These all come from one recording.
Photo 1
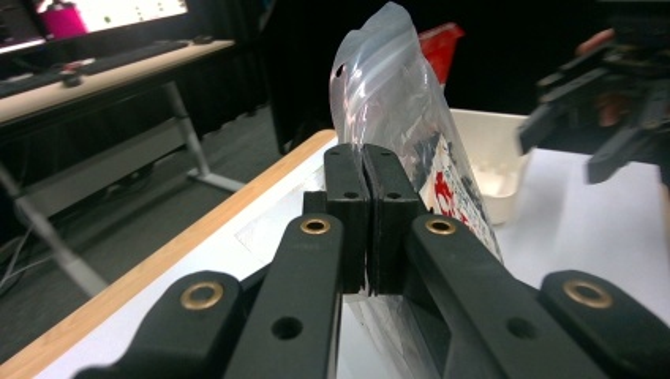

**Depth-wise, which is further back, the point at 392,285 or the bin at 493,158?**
the bin at 493,158

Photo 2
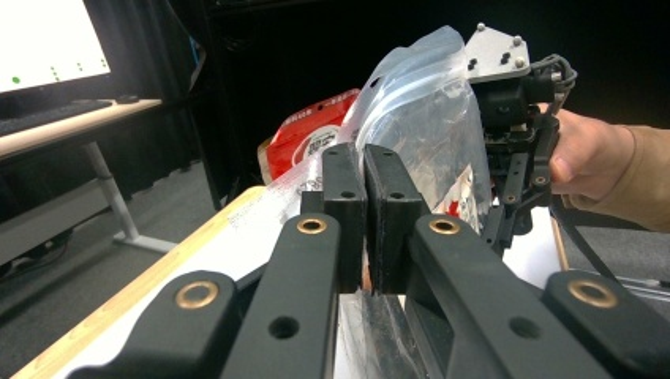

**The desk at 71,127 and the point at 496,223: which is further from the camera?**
the desk at 71,127

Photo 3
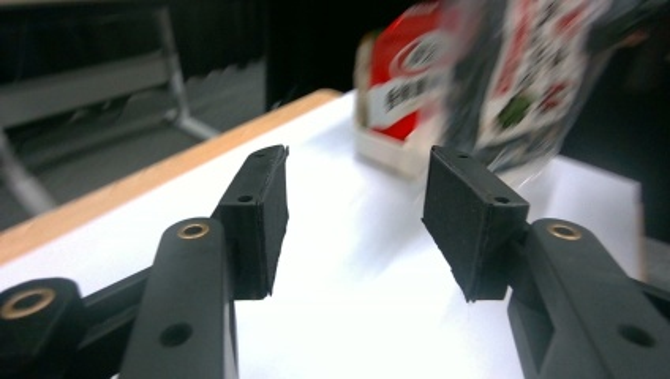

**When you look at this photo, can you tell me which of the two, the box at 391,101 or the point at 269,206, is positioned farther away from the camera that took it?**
the box at 391,101

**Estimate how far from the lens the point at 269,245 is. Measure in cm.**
8.6 cm

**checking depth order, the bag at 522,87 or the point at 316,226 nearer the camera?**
the bag at 522,87

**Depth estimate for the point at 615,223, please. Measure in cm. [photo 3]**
43.2 cm

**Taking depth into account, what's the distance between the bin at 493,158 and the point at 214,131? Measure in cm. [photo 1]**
237.3 cm

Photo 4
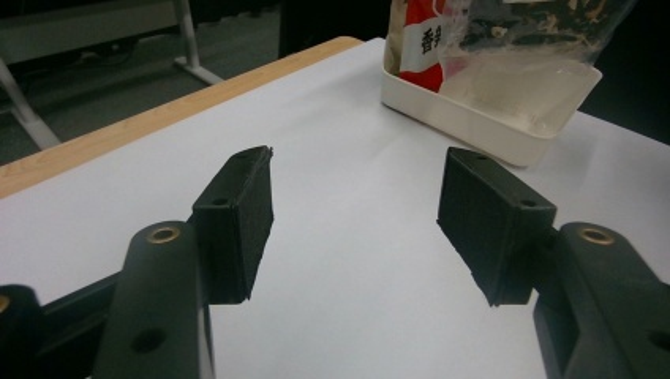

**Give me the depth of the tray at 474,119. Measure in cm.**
39.5 cm

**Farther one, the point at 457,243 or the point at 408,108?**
the point at 408,108

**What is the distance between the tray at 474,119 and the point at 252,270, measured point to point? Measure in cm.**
37.1 cm

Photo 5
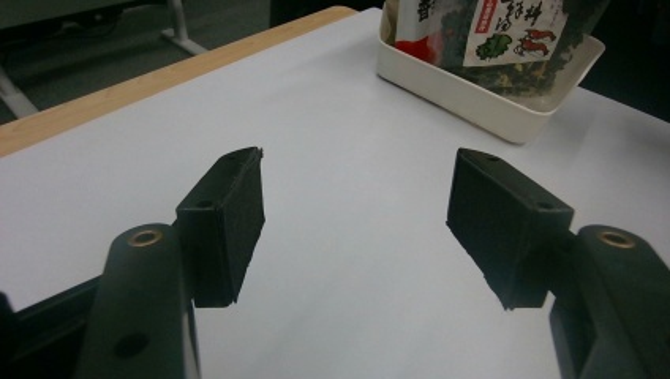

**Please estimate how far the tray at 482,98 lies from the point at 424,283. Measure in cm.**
23.1 cm

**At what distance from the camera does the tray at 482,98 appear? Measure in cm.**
38.0 cm

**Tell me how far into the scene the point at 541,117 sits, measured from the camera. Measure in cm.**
35.9 cm

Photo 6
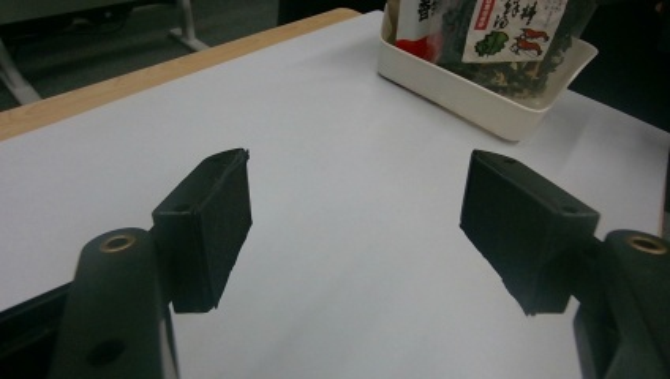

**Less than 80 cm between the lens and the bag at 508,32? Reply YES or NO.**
YES

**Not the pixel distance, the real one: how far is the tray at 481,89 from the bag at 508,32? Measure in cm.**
6.5 cm

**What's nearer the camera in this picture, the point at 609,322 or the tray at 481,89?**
the point at 609,322

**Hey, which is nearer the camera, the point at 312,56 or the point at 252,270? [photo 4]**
the point at 252,270

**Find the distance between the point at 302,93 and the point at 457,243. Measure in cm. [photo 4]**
41.4 cm

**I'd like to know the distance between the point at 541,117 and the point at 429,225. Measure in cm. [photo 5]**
18.3 cm

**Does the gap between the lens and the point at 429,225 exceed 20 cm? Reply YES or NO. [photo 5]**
YES

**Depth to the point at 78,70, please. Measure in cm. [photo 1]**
123.3 cm

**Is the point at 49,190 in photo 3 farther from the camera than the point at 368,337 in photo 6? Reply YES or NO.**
YES

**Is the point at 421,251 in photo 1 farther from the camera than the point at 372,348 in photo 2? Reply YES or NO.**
NO

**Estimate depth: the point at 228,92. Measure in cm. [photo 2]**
136.2 cm

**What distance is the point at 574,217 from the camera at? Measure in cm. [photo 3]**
43.7 cm

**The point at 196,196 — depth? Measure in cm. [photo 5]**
7.8 cm

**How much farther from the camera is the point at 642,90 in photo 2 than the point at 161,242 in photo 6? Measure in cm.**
86.9 cm

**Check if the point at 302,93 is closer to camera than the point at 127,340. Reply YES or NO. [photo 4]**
NO

